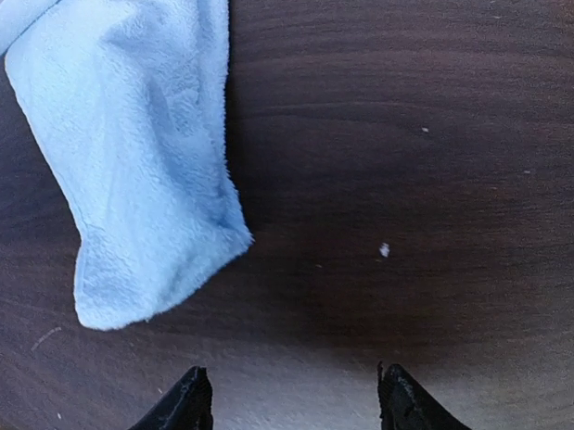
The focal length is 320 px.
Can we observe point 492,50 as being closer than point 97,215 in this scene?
Yes

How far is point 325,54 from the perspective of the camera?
0.136 m

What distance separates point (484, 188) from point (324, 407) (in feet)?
0.374

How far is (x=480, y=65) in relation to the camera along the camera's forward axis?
116mm

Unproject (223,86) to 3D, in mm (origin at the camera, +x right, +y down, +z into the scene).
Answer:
(-30, -60, 137)

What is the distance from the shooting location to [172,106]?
112 mm

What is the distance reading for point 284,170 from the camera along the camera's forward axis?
0.440 feet

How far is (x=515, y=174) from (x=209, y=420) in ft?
0.496

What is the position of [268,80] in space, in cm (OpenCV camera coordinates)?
(-0.9, -6.5, 14.2)

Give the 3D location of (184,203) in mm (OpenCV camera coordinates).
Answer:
(-32, -4, 94)

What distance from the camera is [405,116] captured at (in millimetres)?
123

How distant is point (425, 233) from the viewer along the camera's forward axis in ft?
0.381

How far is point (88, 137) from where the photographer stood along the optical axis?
133 millimetres

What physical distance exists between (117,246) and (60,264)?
8.3 cm

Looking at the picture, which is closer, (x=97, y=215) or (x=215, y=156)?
(x=215, y=156)

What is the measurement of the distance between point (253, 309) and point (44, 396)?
0.662ft

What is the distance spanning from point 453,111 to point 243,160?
0.096 meters

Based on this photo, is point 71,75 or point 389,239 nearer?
point 389,239

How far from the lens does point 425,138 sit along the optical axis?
0.120 meters

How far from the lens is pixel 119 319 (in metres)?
0.110

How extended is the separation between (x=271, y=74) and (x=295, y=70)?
12 millimetres
